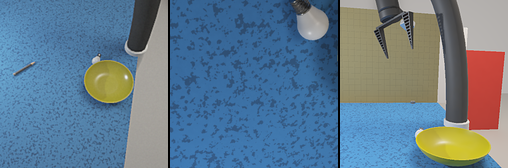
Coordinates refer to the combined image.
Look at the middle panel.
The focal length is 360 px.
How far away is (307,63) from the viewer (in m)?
0.42

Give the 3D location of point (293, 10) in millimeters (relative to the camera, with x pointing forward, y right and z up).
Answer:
(384, 41, 76)

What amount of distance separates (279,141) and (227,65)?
130mm

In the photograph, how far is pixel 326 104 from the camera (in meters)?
0.45

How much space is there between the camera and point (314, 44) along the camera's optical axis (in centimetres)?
41.0

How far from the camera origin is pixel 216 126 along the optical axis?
418 millimetres

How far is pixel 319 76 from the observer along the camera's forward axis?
43.1cm

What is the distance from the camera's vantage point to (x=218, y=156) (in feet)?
1.44

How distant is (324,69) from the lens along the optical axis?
42.9cm

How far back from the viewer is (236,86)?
1.323 ft

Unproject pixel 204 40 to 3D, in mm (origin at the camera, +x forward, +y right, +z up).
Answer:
(368, -50, 44)
